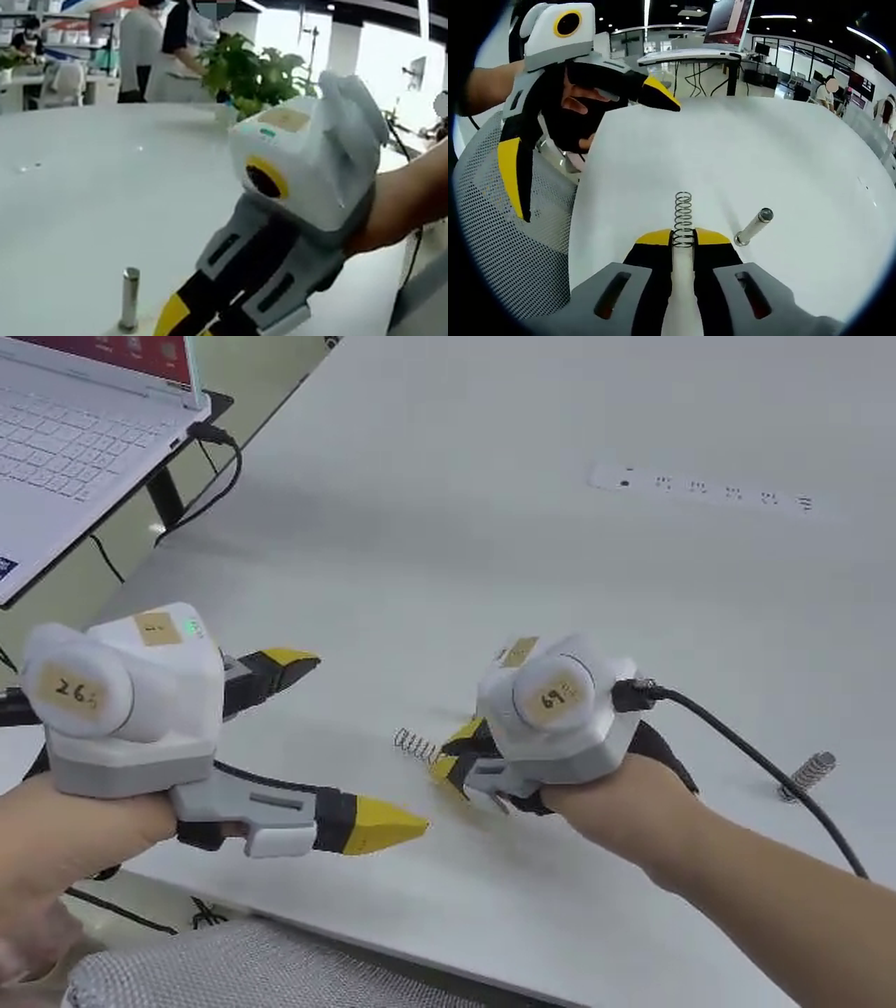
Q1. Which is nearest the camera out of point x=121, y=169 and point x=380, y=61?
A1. Pretty sure it's point x=121, y=169.

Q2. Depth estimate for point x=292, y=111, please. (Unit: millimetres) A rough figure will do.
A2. 156 millimetres from the camera.

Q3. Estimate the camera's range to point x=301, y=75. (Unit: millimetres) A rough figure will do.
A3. Roughly 916 millimetres from the viewpoint.

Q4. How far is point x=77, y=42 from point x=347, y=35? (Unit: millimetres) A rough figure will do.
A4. Roughly 4424 millimetres.

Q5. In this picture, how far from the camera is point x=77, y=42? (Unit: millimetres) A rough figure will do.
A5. Somewhere near 4437 millimetres.

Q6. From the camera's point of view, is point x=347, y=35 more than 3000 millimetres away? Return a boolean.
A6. True

